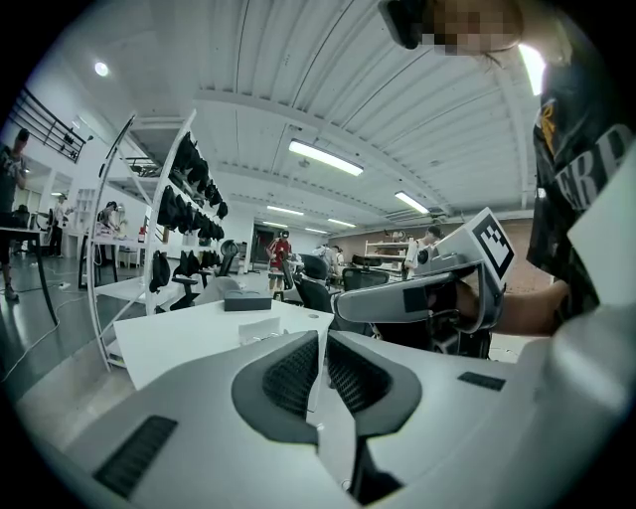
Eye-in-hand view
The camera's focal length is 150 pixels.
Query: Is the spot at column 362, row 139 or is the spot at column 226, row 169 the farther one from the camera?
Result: spot at column 226, row 169
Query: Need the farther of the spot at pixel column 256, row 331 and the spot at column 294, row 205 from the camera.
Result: spot at column 294, row 205
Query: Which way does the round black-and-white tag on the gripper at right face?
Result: The tag is square, not round; it faces the camera.
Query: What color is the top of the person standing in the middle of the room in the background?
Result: The top is red.
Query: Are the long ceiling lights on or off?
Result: The ceiling lights are on.
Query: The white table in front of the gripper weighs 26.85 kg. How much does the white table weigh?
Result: The white table weighs 26.85 kg.
